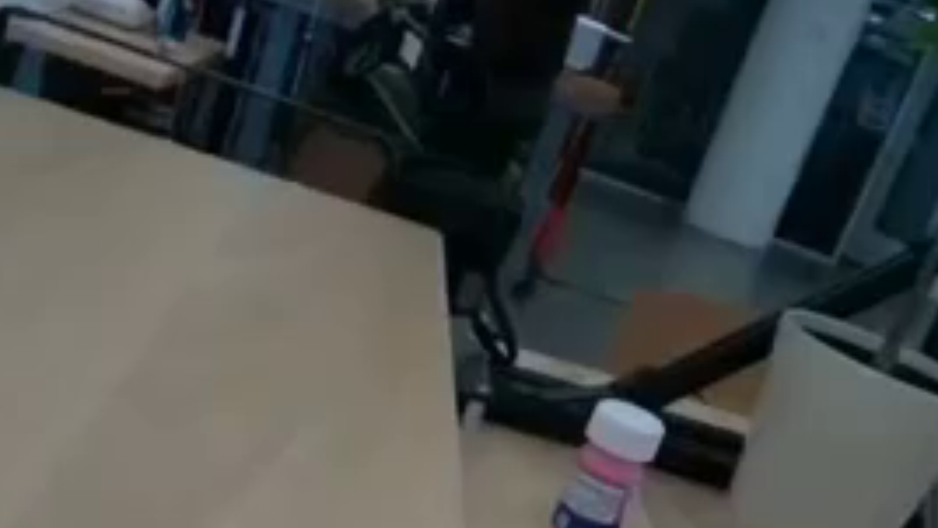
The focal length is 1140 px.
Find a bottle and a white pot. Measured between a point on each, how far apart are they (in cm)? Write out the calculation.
Bottle: pixel (624, 424), depth ~ 59.5 cm
White pot: pixel (855, 431), depth ~ 64.2 cm
Gap in the image plane ~ 13.4 cm
Depth gap = 64.2 - 59.5 = 4.7 cm
Total distance = sqrt(gap in the image plane**2 + depth gap**2) = sqrt(13.4**2 + 4.7**2) = 14.2 cm
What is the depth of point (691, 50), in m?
4.793
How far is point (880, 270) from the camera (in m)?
0.762
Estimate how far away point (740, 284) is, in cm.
475.5
